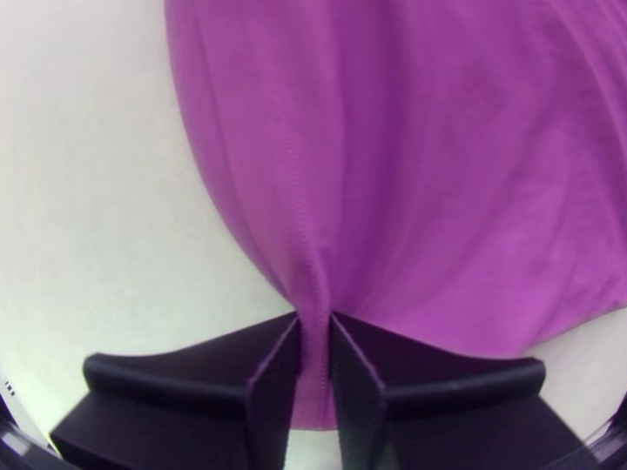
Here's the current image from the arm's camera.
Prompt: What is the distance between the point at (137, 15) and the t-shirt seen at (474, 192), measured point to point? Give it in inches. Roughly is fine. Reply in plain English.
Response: I get 6 inches.

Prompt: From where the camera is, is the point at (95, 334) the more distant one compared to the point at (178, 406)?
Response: Yes.

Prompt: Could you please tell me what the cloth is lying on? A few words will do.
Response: A plain whitish surface

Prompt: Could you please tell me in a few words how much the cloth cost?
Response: Sorry, the photo can't show that

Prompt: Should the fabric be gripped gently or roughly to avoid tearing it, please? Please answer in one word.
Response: Gently

